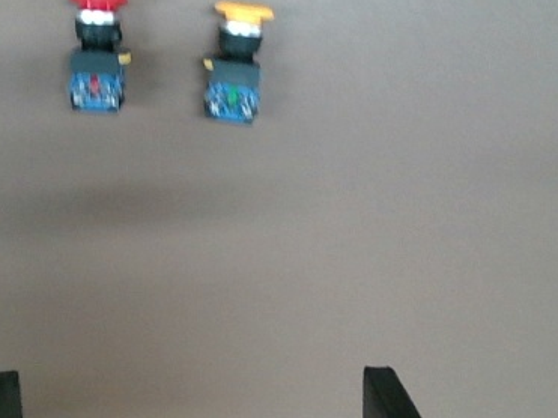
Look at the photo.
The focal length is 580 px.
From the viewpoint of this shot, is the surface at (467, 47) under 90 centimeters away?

yep

